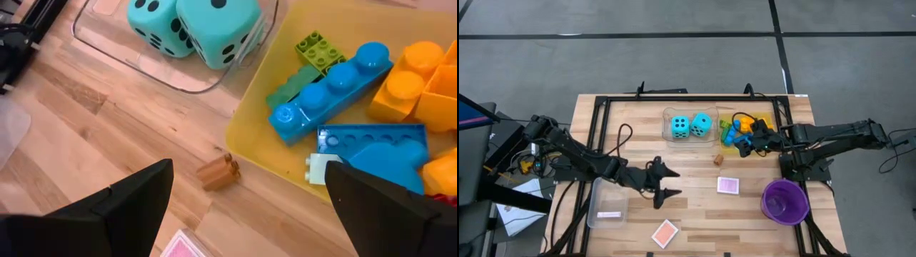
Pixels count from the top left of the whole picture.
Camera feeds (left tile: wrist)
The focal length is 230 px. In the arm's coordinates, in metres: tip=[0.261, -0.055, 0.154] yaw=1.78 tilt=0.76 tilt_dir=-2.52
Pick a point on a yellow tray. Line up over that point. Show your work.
Yellow tray: at (250, 135)
Where the gripper would land: (292, 192)
Error right in the picture ≈ -0.040 m
Error up in the picture ≈ 0.063 m
Picture right, in the arm's axes = (cos(yaw), sin(yaw)) = (cos(1.78), sin(1.78)) = (-0.208, 0.978)
Picture up, in the arm's axes = (-sin(yaw), cos(yaw)) = (-0.978, -0.208)
Move = error right · picture right + error up · picture up = -0.040 · (-0.208, 0.978) + 0.063 · (-0.978, -0.208) = (-0.053, -0.052) m
Goal = tip + move = (0.261, -0.055) + (-0.053, -0.052) = (0.208, -0.107) m
Distance to move = √((-0.053)² + (-0.052)²) = 0.074 m
Already lined up (within 0.02 m)? 0.074 ≥ 0.02, so no
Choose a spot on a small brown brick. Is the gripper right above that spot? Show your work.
Small brown brick: at (218, 173)
Where the gripper would land: (292, 192)
Error right in the picture ≈ -0.076 m
Error up in the picture ≈ 0.020 m
Picture right, in the arm's axes = (cos(yaw), sin(yaw)) = (cos(1.78), sin(1.78)) = (-0.208, 0.978)
Picture up, in the arm's axes = (-sin(yaw), cos(yaw)) = (-0.978, -0.208)
Move = error right · picture right + error up · picture up = -0.076 · (-0.208, 0.978) + 0.020 · (-0.978, -0.208) = (-0.004, -0.078) m
Goal = tip + move = (0.261, -0.055) + (-0.004, -0.078) = (0.257, -0.133) m
Distance to move = √((-0.004)² + (-0.078)²) = 0.078 m
Lined up (within 0.02 m)? 0.078 ≥ 0.02, so no
